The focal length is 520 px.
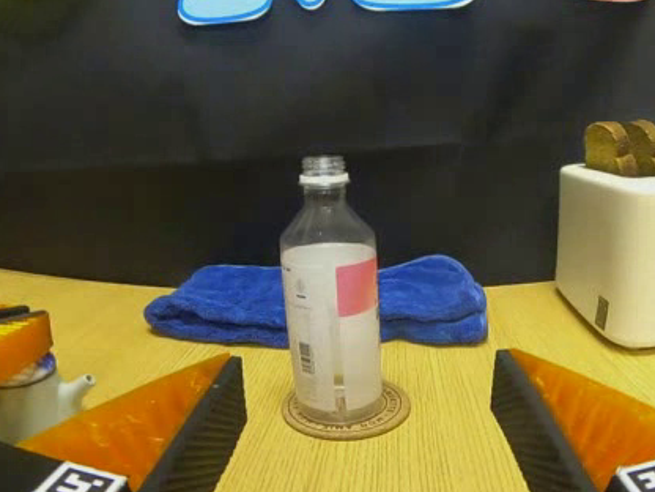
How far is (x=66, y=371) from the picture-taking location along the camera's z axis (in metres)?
0.372

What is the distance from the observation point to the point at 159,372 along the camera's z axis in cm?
38.5

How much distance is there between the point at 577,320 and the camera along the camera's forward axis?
430 mm

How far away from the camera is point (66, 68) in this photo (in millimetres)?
523

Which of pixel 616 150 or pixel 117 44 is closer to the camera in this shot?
pixel 616 150

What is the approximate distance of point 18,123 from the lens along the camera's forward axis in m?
0.549

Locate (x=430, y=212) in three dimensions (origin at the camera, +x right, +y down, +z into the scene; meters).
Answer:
(0.114, -0.041, 0.546)

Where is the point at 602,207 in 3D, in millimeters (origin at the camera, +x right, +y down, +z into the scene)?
(219, -26, 359)

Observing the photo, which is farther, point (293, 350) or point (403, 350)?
point (403, 350)

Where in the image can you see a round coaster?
(342,423)

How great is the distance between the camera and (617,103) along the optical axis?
496mm

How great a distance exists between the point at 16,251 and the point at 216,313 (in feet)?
1.265

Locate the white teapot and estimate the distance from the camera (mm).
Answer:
(38, 402), 225 mm

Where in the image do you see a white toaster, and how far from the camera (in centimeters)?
(649, 253), 31.1 centimeters

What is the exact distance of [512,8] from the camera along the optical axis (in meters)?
0.476

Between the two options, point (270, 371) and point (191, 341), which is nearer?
point (270, 371)

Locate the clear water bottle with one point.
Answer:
(333, 324)

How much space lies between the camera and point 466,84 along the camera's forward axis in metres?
0.502

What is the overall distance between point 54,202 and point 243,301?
0.313m

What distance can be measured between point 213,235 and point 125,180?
0.129 meters

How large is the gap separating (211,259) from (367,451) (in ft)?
1.193
